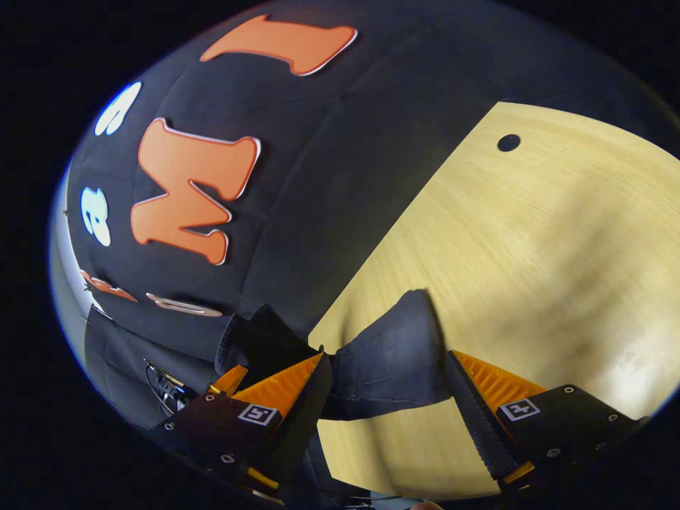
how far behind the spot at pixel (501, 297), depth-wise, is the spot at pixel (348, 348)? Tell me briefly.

Just about 10.6 in.

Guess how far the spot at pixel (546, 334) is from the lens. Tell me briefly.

I'd say 6.2 in.

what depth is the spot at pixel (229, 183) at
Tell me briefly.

15.9 in.

